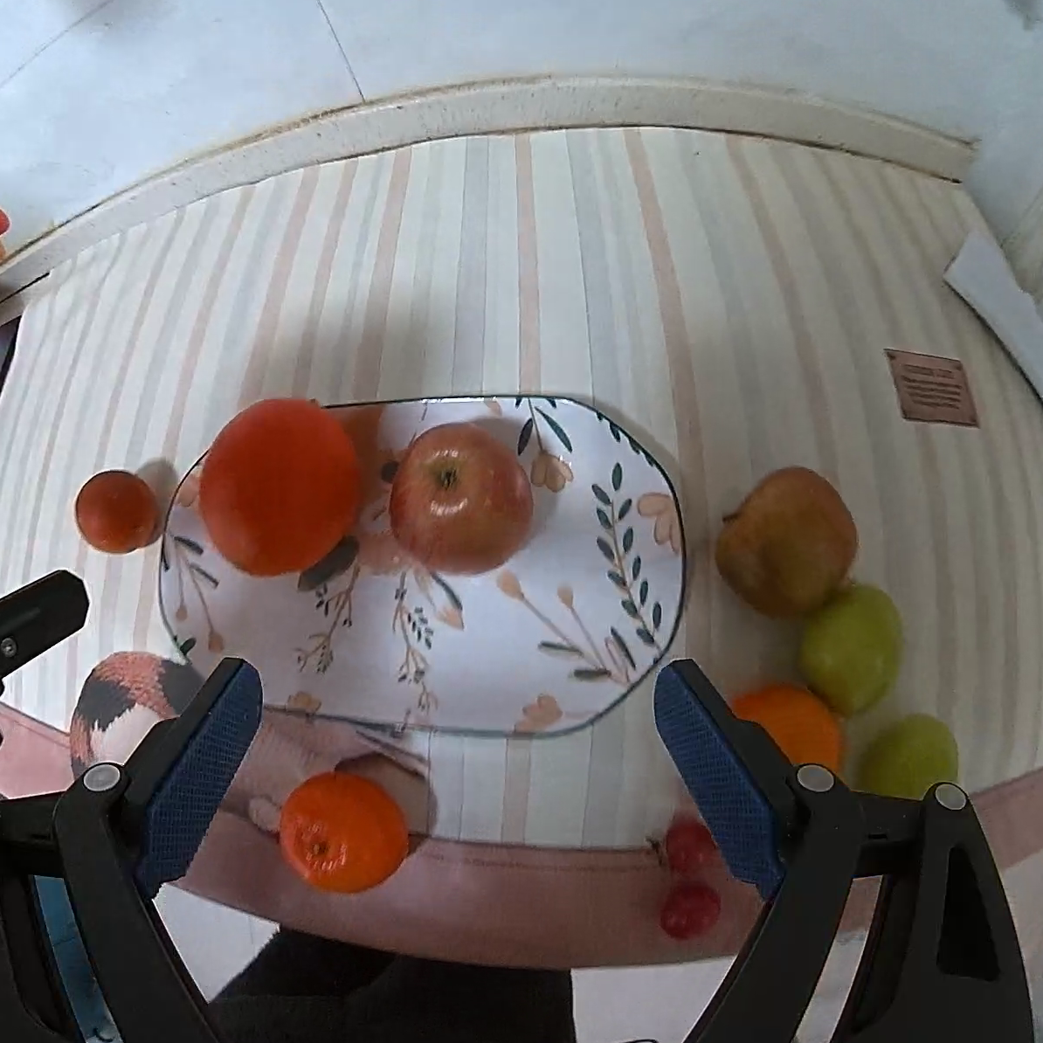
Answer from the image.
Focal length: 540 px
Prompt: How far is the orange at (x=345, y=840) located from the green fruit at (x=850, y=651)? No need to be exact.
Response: Roughly 0.23 m

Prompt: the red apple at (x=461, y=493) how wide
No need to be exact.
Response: Roughly 0.06 m

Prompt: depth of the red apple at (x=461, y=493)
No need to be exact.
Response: Roughly 0.21 m

